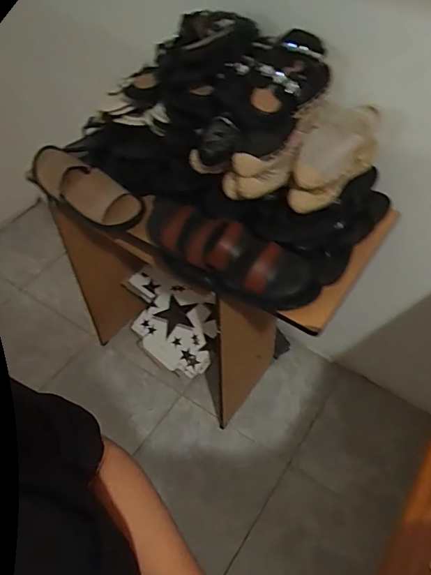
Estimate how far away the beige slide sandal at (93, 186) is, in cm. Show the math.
Endpoints: (33, 158), (140, 220)
Physical size ≈ 27.5 cm
Apparent size = √((140 - 33)² + (220 - 158)²) = 124 px
Focal length ≈ 460 px
Distance from the camera = focal length × physical size / apparent size = 460 × 27.5 / 124 = 102.0 cm
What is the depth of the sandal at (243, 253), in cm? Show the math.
Endpoints: (147, 226), (321, 288)
Physical size ≈ 34.5 cm
Apparent size = √((321 - 147)² + (288 - 226)²) = 185 px
Distance from the camera = focal length × physical size / apparent size = 460 × 34.5 / 185 = 85.8 cm
